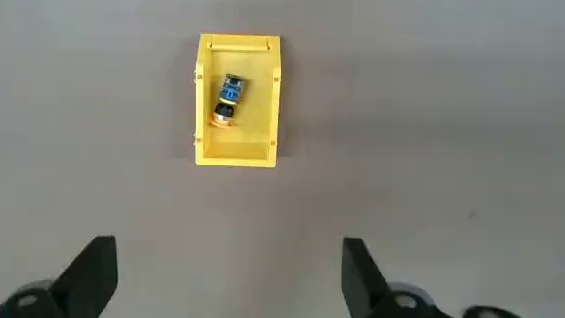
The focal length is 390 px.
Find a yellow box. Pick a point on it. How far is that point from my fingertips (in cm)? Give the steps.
Where the fingertips would meet: at (231, 243), depth ≈ 15.6 cm
Yellow box: at (256, 139), depth ≈ 60.3 cm
Forward = object depth - fingertip depth = 60.3 - 15.6 = 44.7 cm
Right of the fingertips ≈ 1.6 cm
Down from the fingertips ≈ -1.8 cm
Distance = √(forward² + right² + down²) = √(44.7² + 1.6² + (-1.8)²) = 44.8 cm
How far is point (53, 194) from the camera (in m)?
0.628
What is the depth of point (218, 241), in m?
0.653
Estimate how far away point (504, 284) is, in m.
0.679
